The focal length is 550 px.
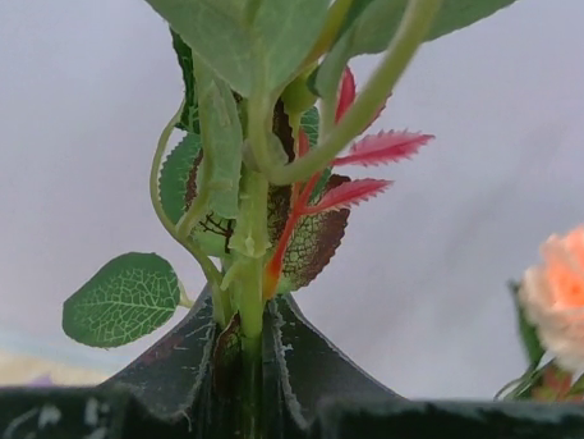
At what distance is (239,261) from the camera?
120 mm

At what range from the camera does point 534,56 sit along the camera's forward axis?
1.238 feet

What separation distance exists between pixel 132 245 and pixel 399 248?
0.245 metres

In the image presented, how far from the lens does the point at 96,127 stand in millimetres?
436

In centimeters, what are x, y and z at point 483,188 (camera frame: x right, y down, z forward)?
(15.2, -2.5, 44.7)

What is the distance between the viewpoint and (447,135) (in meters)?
0.419

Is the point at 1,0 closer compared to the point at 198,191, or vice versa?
the point at 198,191

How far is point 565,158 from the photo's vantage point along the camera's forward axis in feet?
1.393

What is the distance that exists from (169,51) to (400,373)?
0.406m

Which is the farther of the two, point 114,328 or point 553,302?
point 553,302

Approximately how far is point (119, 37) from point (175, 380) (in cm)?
36.4

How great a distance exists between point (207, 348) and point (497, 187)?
0.398 meters

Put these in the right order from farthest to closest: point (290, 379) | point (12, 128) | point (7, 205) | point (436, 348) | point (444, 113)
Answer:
point (436, 348) > point (7, 205) > point (12, 128) > point (444, 113) > point (290, 379)

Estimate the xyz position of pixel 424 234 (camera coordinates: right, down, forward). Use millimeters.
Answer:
(113, 13, 479)

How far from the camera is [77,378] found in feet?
1.968

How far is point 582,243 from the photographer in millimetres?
270

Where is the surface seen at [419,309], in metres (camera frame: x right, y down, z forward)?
(0.121, 0.085, 0.536)

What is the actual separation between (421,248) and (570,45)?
0.648 ft

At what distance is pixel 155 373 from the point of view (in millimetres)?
80

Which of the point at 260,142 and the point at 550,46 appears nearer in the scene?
the point at 260,142

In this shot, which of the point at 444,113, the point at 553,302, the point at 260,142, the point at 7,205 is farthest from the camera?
the point at 7,205

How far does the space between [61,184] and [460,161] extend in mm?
336

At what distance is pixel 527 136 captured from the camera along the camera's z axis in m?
0.415
